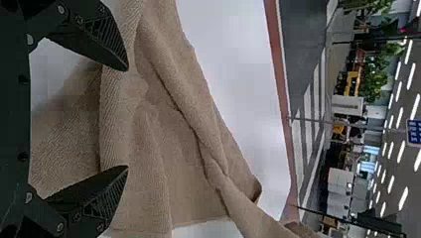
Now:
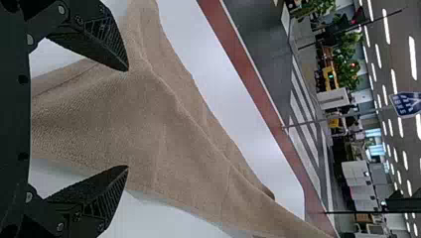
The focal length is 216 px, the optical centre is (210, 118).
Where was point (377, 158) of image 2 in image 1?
[365, 174]
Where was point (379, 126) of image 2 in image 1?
[380, 145]
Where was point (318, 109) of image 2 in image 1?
[328, 111]
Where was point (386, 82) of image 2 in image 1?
[406, 106]
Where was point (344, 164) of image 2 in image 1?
[332, 169]
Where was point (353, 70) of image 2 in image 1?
[379, 83]
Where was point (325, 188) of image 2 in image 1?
[306, 186]
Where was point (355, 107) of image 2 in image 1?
[365, 120]
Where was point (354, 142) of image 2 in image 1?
[350, 153]
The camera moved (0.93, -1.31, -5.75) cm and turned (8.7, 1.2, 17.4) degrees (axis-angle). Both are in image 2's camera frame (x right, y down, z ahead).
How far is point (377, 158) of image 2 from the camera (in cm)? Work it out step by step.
Same point in image 1: (365, 174)
Lens distortion: small
Without the rotation = (365, 174) rotated by (-8.7, -1.2, -17.4) degrees = (378, 158)
Disparity in x = 378 - 377 = 1 px, too small to triangulate
Depth by eye: about 746.0 cm
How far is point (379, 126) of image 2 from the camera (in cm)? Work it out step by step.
Same point in image 1: (380, 145)
Lens distortion: small
Without the rotation = (380, 145) rotated by (-8.7, -1.2, -17.4) degrees = (380, 126)
Disparity in x = 380 - 379 = 1 px, too small to triangulate
Depth by eye: about 774.4 cm
